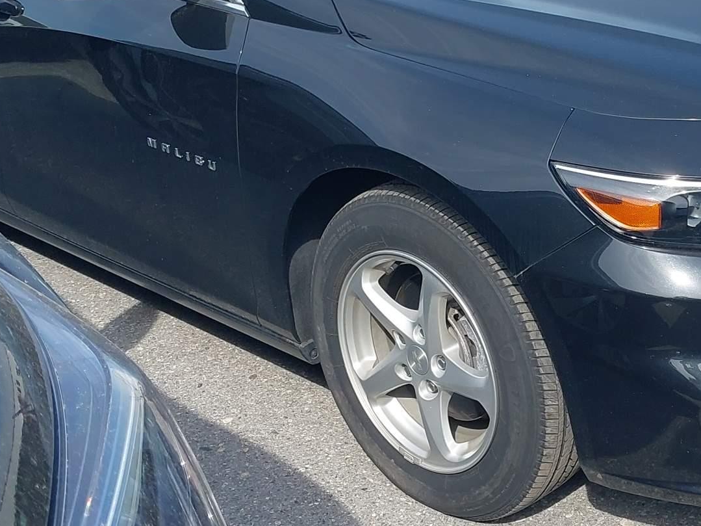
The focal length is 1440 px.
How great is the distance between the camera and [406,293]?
3299 millimetres

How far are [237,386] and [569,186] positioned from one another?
1.55 m

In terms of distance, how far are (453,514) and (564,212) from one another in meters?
0.84

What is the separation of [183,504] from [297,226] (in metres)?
1.72

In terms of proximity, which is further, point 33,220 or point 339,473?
point 33,220

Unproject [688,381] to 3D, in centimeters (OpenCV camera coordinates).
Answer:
(63, 22, 268)

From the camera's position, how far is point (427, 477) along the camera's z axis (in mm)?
3289

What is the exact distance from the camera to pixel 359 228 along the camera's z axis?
319 cm

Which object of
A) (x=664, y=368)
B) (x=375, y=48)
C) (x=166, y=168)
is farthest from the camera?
(x=166, y=168)

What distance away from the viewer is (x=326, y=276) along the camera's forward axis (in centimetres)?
334

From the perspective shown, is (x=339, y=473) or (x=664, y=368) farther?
(x=339, y=473)

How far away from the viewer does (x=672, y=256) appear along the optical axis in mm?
2664

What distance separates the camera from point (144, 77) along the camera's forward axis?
3720mm

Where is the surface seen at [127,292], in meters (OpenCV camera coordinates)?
(-0.71, 0.09, 4.77)

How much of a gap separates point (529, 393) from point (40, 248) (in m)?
2.79

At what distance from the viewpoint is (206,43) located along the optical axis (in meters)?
3.52

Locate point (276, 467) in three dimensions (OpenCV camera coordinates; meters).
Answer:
(-0.17, 0.49, 3.60)

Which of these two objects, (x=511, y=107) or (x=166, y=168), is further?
(x=166, y=168)

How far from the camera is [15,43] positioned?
13.7 feet

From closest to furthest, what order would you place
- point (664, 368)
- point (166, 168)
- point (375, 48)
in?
point (664, 368)
point (375, 48)
point (166, 168)

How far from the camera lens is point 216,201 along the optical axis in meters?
3.60

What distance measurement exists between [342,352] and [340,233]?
31 centimetres

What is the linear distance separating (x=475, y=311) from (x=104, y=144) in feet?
4.56
